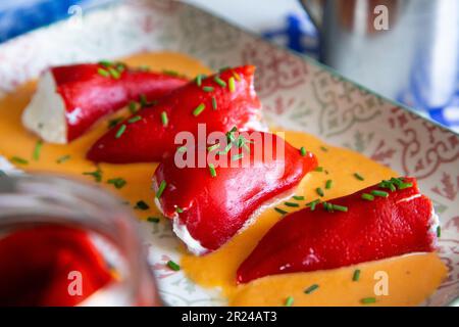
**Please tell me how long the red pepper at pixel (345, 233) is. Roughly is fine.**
8 centimeters

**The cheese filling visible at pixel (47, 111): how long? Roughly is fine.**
3 centimeters

